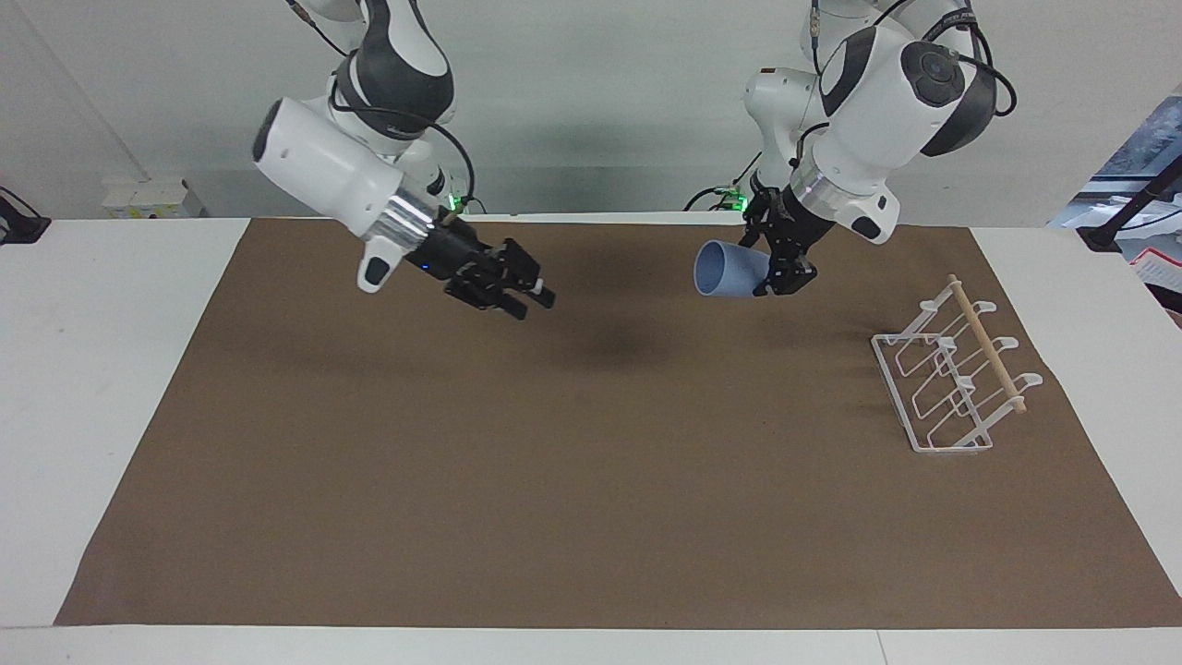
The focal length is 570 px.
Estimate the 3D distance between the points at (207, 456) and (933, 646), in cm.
111.8
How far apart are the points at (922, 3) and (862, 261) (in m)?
0.58
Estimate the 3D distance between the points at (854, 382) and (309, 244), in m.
1.11
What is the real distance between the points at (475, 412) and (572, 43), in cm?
110.3
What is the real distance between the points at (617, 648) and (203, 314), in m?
0.95
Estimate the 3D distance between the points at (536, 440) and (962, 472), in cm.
69.8
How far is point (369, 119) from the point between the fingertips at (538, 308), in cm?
29.0
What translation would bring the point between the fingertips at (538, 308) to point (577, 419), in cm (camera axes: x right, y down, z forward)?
4.5, 17.9, 23.0
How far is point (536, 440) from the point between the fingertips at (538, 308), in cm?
29.5
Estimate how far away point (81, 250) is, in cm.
116.4
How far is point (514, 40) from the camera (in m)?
1.54
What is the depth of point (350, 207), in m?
0.57
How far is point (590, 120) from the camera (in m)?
1.76
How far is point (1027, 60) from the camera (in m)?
1.63
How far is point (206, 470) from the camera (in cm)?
90.0
